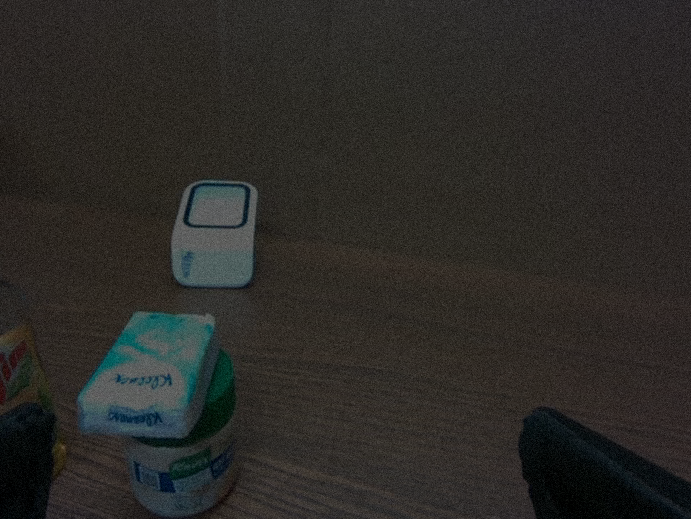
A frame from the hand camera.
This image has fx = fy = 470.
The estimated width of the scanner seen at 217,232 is 4 inches.
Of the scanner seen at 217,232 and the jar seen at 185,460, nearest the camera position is the jar.
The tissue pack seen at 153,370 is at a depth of 9 inches.
